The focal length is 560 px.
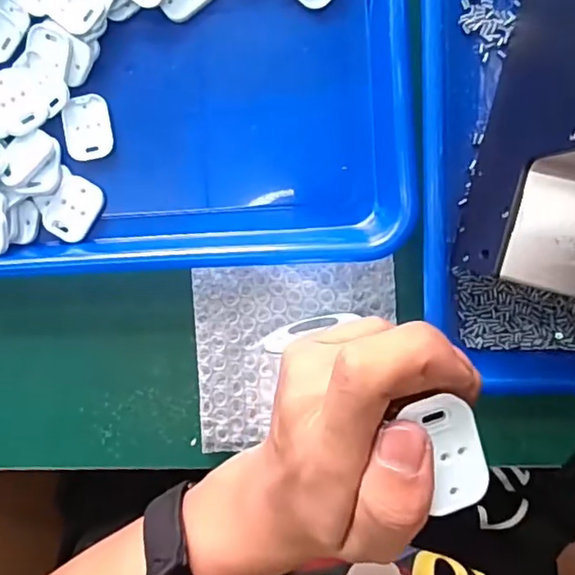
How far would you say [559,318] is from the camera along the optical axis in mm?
350

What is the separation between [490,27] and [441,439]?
242 millimetres

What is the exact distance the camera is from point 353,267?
351mm

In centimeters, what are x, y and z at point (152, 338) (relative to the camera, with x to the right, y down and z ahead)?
(-8.9, 3.3, 36.8)

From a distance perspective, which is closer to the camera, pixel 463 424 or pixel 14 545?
pixel 463 424

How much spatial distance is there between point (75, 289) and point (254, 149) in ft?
0.493

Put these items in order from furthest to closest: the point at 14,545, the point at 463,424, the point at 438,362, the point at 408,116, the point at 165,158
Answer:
the point at 14,545
the point at 165,158
the point at 408,116
the point at 463,424
the point at 438,362

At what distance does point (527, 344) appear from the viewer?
1.156ft

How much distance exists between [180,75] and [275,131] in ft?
0.228

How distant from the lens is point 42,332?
37.2 cm

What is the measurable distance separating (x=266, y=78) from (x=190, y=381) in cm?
19.7

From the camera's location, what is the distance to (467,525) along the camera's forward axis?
1.415 ft

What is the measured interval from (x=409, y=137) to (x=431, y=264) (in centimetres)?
7.2

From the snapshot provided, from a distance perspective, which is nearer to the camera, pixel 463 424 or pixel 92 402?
pixel 463 424

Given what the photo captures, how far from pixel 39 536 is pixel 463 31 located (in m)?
0.501

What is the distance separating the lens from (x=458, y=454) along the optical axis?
0.217m

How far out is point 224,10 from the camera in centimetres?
32.8

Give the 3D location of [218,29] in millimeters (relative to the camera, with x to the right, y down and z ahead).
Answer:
(-42, -159, 331)

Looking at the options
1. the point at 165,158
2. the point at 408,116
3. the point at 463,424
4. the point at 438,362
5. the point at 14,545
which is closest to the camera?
the point at 438,362

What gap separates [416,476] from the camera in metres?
0.200

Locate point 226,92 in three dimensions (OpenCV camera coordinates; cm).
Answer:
(-3.8, -12.1, 33.8)

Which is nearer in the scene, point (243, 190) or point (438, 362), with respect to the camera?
point (438, 362)

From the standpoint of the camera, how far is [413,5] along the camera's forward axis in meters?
0.309
